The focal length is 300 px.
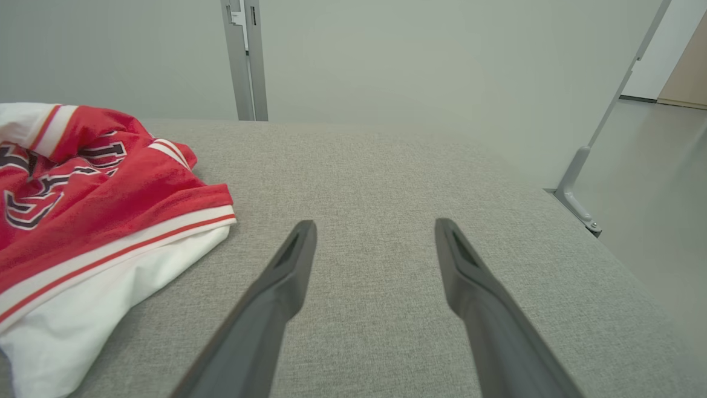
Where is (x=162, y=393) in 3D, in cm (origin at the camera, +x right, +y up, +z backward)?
(-10.5, -10.7, -16.1)

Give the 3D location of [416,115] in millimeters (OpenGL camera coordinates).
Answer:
(167, 221, -790)

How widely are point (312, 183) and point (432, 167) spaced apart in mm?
163

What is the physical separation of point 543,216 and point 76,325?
0.41 metres

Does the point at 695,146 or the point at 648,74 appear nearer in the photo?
the point at 695,146

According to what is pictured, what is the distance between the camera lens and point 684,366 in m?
0.20

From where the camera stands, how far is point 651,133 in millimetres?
2455

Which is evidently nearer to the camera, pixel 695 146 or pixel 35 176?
pixel 35 176

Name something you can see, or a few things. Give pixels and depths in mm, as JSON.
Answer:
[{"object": "garment", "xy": [87, 194], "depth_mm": 211}]

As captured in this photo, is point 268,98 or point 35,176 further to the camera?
point 268,98

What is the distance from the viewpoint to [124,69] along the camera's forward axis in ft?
2.10

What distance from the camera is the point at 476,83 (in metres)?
0.76

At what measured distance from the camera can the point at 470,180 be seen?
1.224 ft

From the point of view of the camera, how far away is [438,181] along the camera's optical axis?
36.0cm

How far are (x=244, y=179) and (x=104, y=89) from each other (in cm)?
59.4

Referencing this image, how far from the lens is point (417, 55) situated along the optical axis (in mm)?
704

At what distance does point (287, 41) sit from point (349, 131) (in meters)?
0.35

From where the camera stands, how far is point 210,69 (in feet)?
2.18
